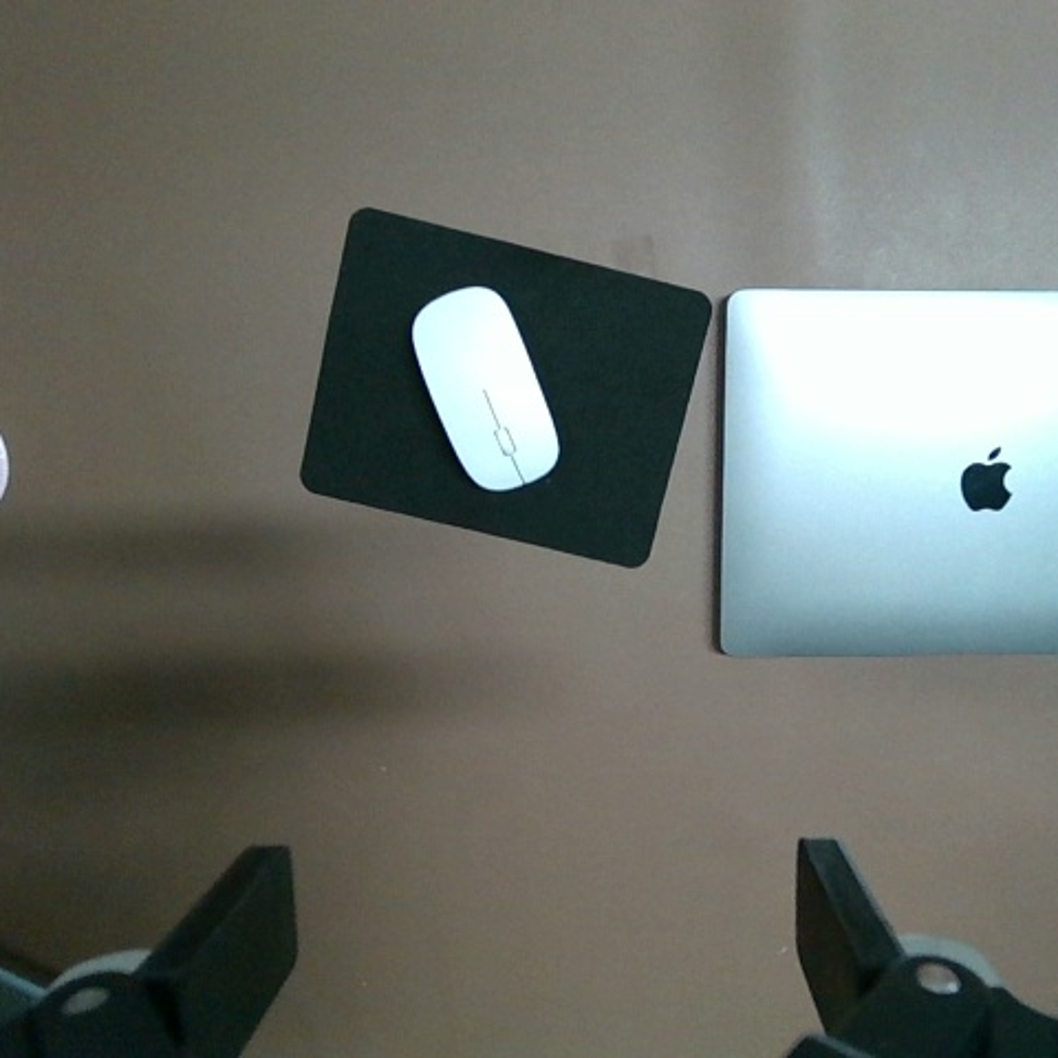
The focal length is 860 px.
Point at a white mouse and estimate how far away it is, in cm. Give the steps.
Location: (477, 369)
Edges: (449, 294), (521, 486)
Apparent span = √((521 - 449)² + (486 - 294)²) = 205 px
Real span ≈ 11.1 cm
Depth = focal length × real span / apparent span = 860 × 11.1 / 205 = 46.6 cm
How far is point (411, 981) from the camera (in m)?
0.546
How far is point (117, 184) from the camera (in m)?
0.461
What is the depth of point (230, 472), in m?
0.489
